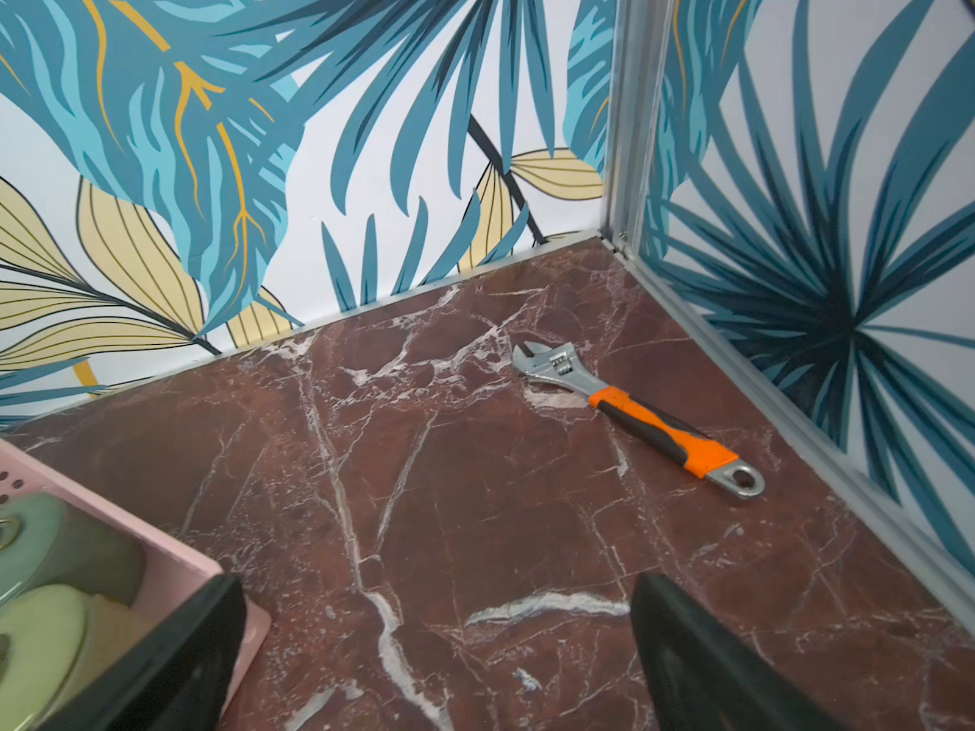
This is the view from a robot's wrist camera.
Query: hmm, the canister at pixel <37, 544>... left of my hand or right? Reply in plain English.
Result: Left, no doubt.
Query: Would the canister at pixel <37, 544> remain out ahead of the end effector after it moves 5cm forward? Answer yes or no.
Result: yes
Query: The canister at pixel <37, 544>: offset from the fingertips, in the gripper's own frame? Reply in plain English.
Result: It's 26.1cm to the left, 13.2cm down and 12.5cm forward in the gripper's frame.
